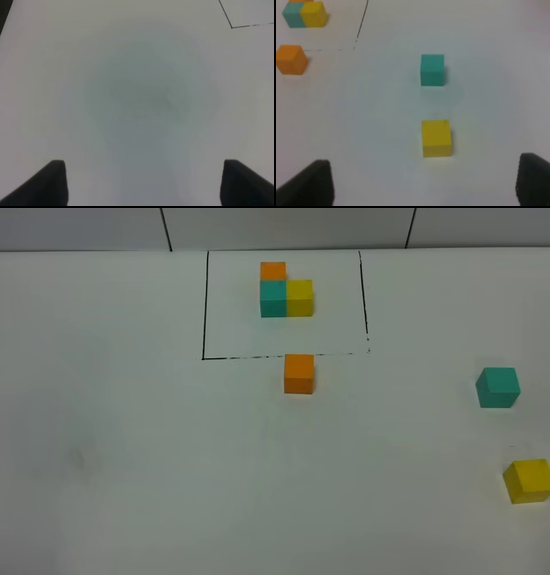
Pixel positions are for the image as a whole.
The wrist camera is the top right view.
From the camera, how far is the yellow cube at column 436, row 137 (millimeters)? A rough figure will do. 356 mm.
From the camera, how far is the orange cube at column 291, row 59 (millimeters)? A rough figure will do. 456 mm.
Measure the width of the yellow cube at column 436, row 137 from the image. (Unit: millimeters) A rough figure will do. 39 mm.
